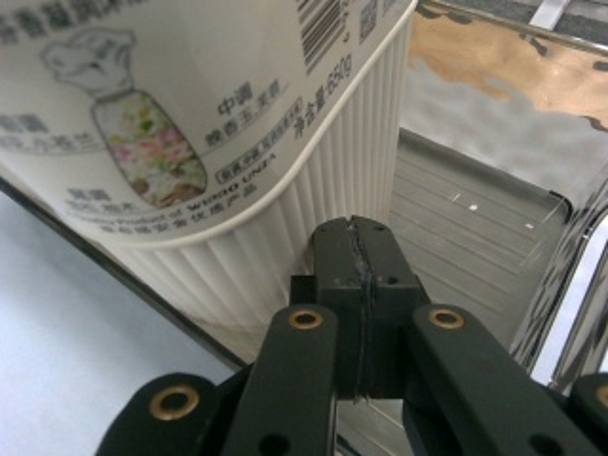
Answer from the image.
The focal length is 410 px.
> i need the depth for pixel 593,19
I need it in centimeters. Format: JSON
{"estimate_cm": 117.0}
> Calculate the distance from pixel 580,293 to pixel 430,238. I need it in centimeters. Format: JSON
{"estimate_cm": 6.6}
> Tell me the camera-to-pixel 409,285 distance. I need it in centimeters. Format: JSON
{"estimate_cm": 8.0}
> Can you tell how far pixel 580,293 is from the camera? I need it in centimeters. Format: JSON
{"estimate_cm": 17.2}
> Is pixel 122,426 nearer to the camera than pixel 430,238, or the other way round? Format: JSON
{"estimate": "pixel 122,426"}
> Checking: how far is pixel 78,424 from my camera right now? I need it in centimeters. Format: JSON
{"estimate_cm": 16.9}
